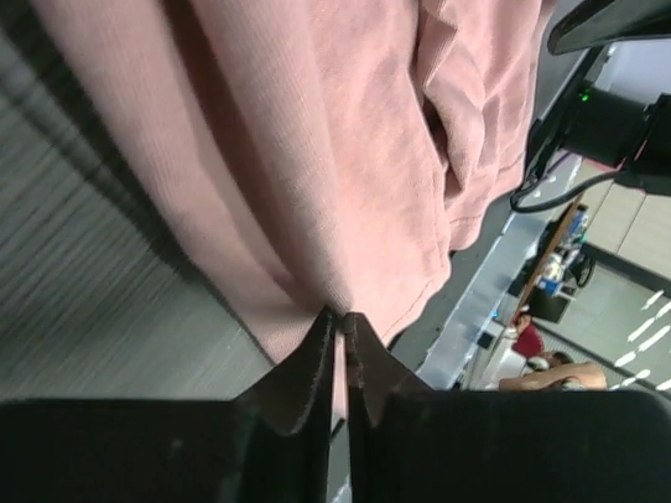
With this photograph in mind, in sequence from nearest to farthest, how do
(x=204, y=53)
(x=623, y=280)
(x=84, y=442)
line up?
(x=84, y=442) < (x=204, y=53) < (x=623, y=280)

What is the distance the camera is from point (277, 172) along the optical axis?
0.104 metres

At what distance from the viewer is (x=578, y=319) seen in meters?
4.051

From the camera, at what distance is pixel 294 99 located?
0.302 ft

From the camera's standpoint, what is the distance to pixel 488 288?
0.620 meters

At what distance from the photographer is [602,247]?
3.964 meters

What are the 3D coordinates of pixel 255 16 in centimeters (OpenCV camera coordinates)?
(-1.3, -3.7, 7.7)

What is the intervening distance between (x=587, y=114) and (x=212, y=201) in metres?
0.431

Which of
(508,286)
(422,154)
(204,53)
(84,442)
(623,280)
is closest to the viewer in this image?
(84,442)

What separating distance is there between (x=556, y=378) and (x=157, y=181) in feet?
3.575

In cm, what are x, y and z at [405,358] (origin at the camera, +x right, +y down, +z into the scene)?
(5.6, 8.5, 38.3)

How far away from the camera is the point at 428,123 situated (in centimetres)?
17.3

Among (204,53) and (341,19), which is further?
(341,19)

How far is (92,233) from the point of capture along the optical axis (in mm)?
91

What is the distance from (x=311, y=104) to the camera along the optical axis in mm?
97

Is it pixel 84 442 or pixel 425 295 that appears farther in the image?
pixel 425 295

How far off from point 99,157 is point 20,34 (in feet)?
0.074

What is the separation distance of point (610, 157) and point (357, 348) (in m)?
0.417

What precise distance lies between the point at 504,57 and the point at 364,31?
11.2cm

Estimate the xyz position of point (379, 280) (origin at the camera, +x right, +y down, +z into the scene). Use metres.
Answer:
(0.019, 0.013, 0.212)

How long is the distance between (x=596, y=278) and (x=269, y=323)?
443.9cm

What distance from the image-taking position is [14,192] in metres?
0.076

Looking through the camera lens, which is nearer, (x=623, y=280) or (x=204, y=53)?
(x=204, y=53)
